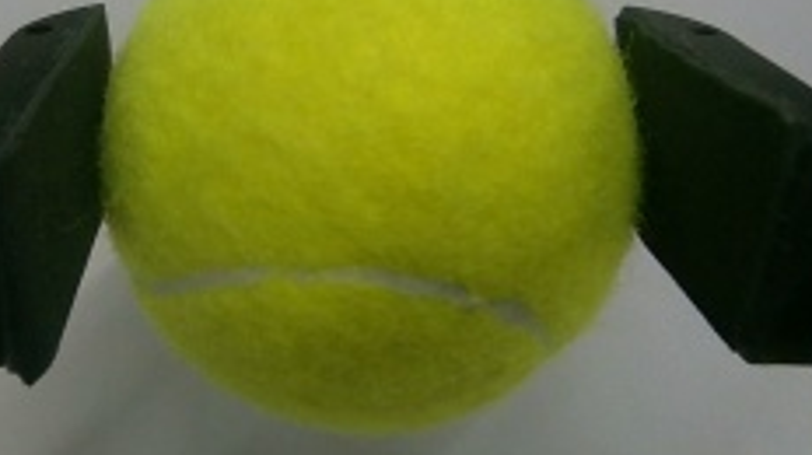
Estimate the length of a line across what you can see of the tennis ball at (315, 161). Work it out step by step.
Physical size ≈ 6.2 cm
Endpoints: (103, 161), (635, 161)
Size in the image = 635 - 103 = 532 px
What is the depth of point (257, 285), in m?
0.07
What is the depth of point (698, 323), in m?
0.16
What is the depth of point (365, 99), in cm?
7.0
